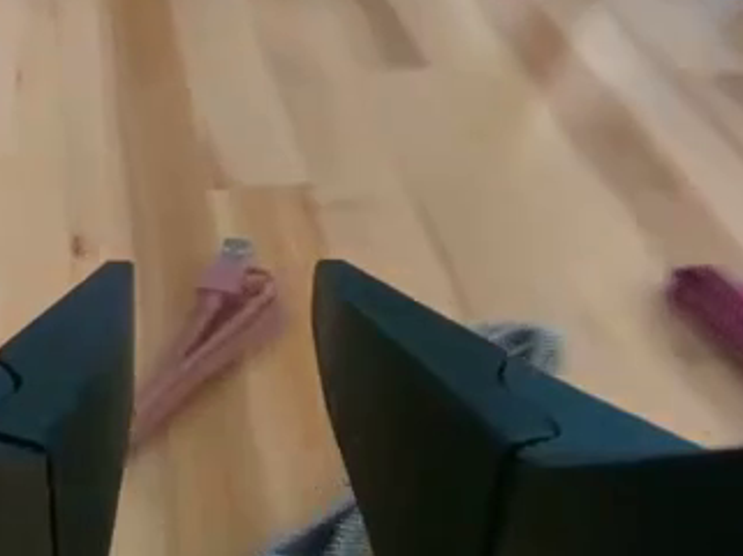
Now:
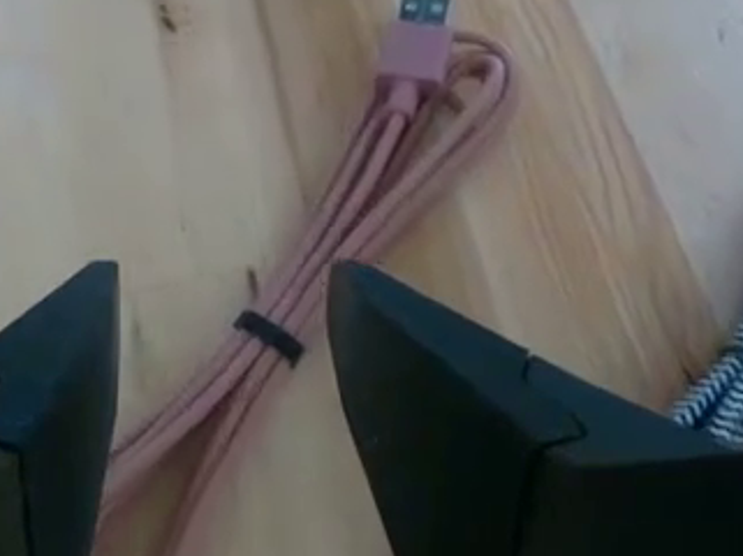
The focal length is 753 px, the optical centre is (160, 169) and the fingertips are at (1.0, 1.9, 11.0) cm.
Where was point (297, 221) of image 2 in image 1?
[155, 365]
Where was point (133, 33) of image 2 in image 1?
[54, 255]
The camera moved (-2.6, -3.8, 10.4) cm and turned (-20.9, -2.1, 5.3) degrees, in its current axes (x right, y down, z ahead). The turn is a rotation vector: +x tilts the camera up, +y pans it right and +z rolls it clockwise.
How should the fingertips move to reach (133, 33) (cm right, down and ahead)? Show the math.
Same point in image 1: (54, 255)
Lens distortion: small
Without the rotation = (54, 255) rotated by (20.9, 2.1, -5.3) degrees = (76, -15)
Shift in x = 76 - 133 = -57 px
Pixels from centre = 76 - 160 = -84 px
Depth = (focal length * move right - pixels from centre * move ahead) / shift = (753 * (-2.6) - (-84) * 10.4) / (-57) = (-1957.8 - (-873.6)) / (-57) = -1084.2 / (-57) = 19.0 cm
Right of the camera = (x - centre x) * depth / focal length = (133 - 160) * 19.0 / 753 = -0.7 cm
Down from the camera = (y - centre y) * depth / focal length = (33 - 169) * 19.0 / 753 = -3.4 cm
From the fingertips = (right, down, depth) - fingertips = (-0.7, -3.4, 19.0) - (1.0, 1.9, 11.0) = (-1.7, -5.3, 8.0) cm
Is that point where the fingertips would close? no
